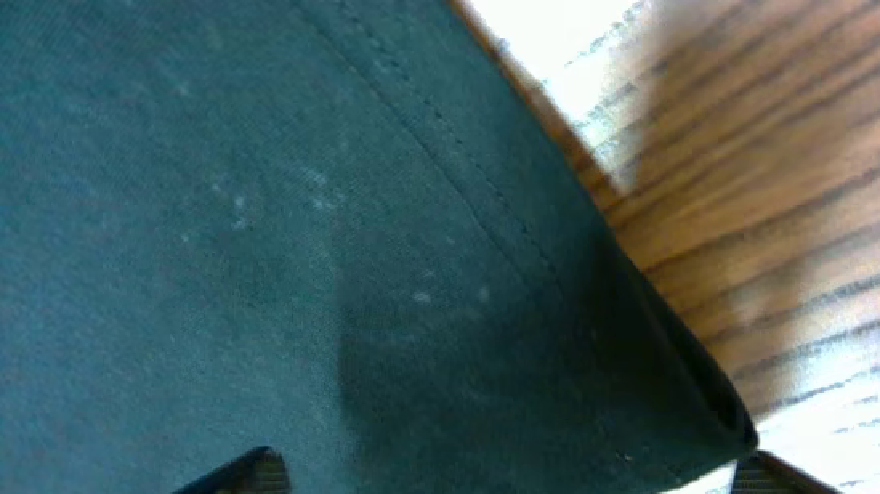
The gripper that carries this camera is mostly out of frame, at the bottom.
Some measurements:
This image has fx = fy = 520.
Prompt: To grab the dark fabric at (318, 278), do I steer left or right?
Response: left

Prompt: How far must I push the gripper forward so the fingertips line up with the dark fabric at (318, 278) (centimeters)?
Response: 2.1 cm

